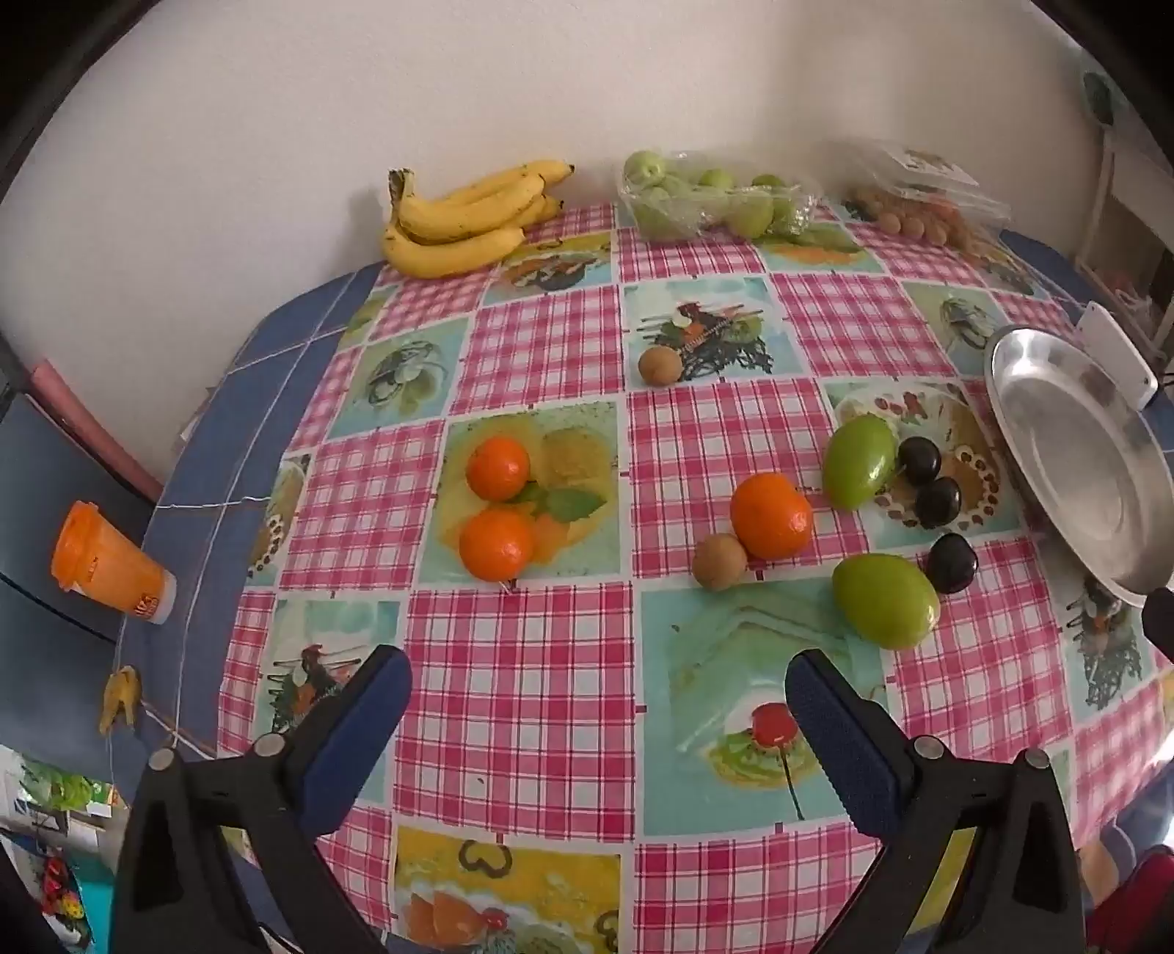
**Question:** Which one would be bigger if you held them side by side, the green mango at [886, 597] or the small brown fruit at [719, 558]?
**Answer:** the green mango

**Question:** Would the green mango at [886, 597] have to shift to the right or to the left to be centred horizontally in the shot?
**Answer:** left

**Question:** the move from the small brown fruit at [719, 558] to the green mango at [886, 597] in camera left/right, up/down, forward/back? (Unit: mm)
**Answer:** 67 millimetres to the right, 16 millimetres down, 32 millimetres back

